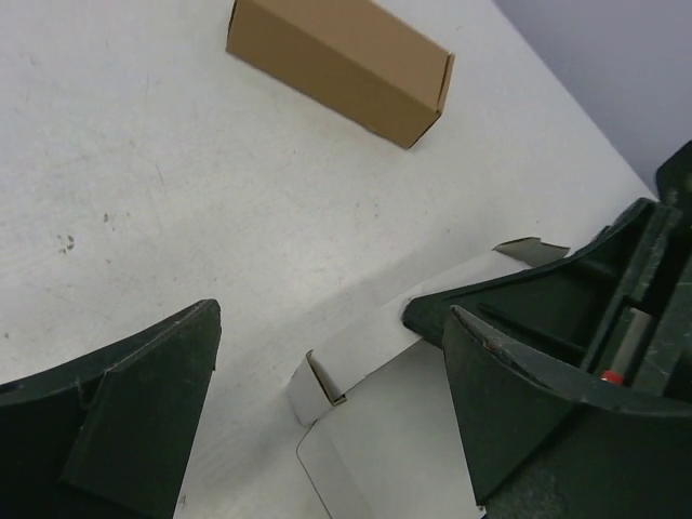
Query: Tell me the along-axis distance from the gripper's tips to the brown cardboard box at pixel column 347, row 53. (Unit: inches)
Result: about 10.0 in
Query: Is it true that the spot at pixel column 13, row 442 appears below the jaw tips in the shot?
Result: yes
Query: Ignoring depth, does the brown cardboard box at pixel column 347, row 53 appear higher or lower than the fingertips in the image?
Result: higher
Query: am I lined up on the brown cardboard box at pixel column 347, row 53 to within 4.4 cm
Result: yes
